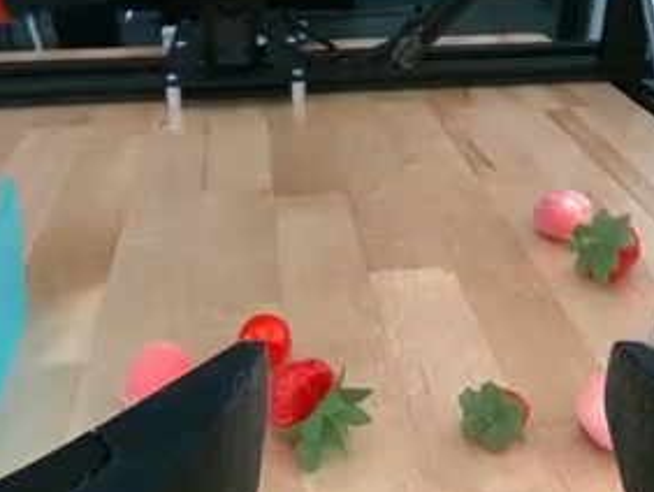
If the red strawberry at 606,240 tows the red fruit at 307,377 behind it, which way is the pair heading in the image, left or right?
right

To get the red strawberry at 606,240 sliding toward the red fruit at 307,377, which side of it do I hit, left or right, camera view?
right

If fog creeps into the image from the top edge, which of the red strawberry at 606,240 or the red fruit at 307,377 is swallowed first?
the red strawberry

